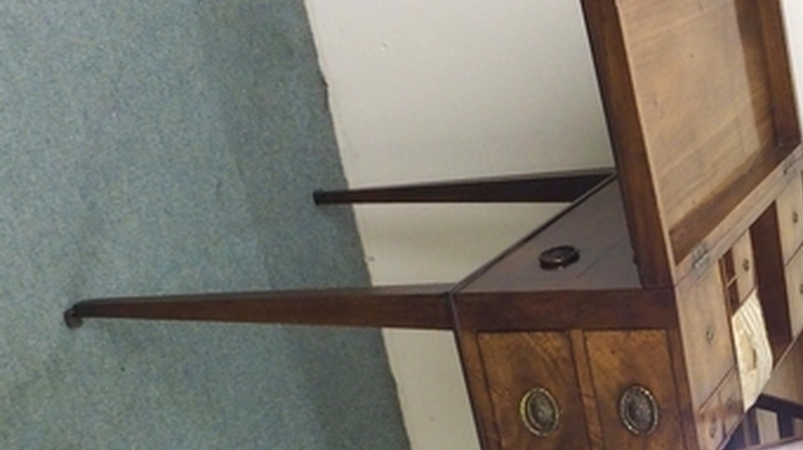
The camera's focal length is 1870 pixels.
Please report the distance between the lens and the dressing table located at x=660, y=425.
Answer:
about 2.19 m
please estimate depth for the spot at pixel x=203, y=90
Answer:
about 2.67 m
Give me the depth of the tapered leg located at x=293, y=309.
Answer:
about 2.34 m
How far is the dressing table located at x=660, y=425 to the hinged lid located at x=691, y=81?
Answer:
about 0.43 m
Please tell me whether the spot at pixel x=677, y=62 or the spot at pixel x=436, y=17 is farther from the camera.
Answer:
the spot at pixel x=436, y=17
